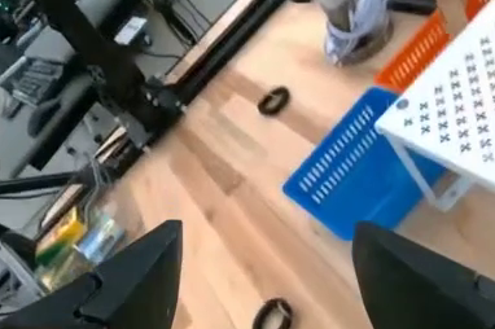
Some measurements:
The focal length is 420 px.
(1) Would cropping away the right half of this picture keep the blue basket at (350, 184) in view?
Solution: no
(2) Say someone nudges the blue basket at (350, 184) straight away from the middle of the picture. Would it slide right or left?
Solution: right
